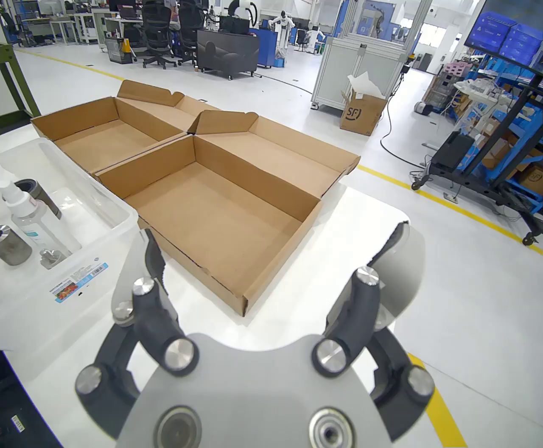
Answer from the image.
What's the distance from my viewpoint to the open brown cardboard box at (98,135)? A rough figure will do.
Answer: About 21 in.
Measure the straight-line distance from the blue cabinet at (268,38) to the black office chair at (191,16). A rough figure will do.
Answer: About 54 in.
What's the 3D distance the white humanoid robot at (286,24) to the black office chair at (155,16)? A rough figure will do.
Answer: About 111 in.
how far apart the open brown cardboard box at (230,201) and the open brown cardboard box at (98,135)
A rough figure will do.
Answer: About 17 in.
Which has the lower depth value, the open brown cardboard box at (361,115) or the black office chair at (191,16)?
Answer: The open brown cardboard box.
